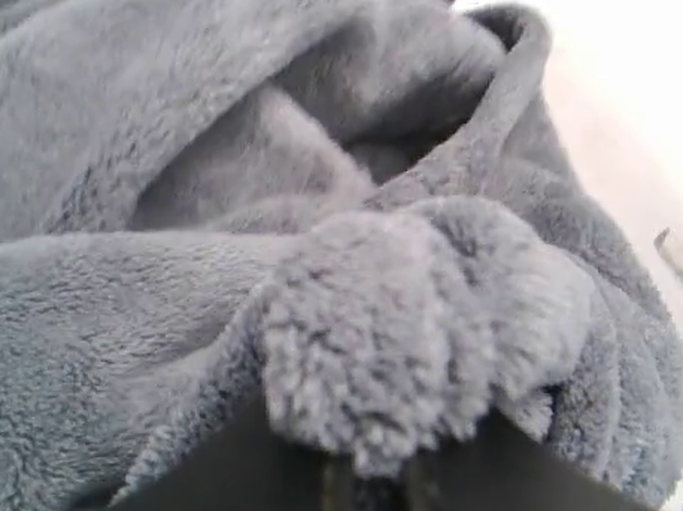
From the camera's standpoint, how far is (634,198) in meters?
0.322

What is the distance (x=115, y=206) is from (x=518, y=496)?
119 millimetres

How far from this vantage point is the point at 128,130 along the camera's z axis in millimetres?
159

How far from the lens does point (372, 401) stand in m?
0.078

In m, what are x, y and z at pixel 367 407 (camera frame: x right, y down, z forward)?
(0.003, 0.016, 0.077)

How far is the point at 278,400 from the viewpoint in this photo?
81 millimetres

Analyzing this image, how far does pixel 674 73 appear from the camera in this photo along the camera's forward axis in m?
0.332

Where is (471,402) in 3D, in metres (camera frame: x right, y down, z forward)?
(0.014, 0.016, 0.081)

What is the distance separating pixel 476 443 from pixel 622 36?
29.7cm

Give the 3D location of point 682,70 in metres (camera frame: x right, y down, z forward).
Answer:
(0.158, -0.086, 0.333)

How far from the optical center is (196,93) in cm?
16.1

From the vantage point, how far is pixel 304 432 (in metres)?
0.076

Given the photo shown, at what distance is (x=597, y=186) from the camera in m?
0.316

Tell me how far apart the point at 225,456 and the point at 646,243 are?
29.1 centimetres

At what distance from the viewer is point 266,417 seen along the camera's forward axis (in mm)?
81
